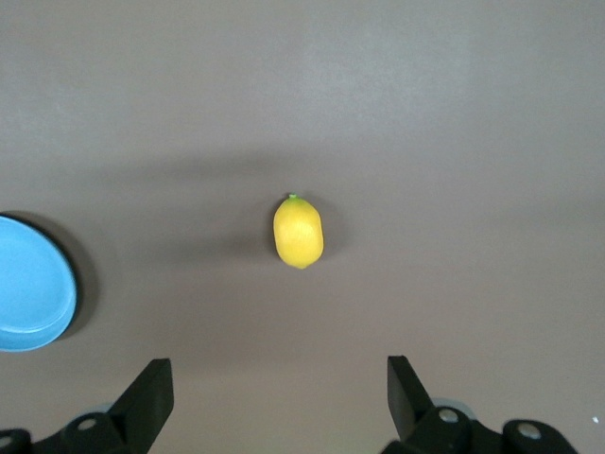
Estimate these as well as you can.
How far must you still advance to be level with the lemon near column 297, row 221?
Close to 0.267 m.

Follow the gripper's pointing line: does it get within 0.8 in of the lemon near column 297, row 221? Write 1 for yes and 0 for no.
0

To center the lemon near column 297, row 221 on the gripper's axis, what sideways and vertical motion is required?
Move the gripper 0.005 m to the right and 0.037 m up.

